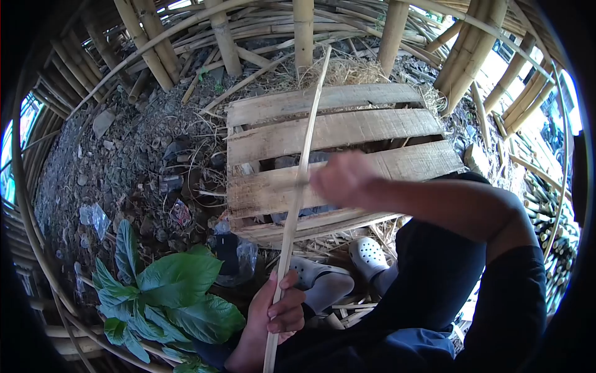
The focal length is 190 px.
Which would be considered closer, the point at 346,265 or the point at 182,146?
the point at 346,265

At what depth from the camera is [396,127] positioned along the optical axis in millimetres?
423

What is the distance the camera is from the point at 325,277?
0.537 meters

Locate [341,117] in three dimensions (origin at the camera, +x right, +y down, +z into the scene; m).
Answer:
(0.115, -0.151, 0.443)

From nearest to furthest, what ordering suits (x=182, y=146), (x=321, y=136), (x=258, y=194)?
(x=258, y=194) → (x=321, y=136) → (x=182, y=146)

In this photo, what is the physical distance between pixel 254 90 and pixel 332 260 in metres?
0.962

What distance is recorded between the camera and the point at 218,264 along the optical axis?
0.394 meters

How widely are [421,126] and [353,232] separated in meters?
0.445

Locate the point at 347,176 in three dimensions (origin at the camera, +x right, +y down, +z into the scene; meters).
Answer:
(0.077, -0.003, 0.269)

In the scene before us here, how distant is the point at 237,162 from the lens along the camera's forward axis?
409 mm

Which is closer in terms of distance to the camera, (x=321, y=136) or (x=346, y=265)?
(x=321, y=136)

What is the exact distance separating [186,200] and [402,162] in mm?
794

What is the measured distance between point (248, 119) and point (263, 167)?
13.09 inches

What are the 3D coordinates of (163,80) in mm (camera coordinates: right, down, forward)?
(-884, -660, 937)

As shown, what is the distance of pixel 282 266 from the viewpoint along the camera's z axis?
254mm

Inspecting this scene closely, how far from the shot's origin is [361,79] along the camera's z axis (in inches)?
30.65

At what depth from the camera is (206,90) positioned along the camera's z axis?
1.010 metres

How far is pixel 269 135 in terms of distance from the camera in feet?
1.429

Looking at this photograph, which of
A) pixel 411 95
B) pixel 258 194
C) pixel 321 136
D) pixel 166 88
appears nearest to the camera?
pixel 258 194

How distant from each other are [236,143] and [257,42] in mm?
1349

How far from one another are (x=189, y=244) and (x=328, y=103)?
729 millimetres

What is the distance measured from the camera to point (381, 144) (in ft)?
2.533

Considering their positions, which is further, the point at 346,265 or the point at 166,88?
the point at 166,88
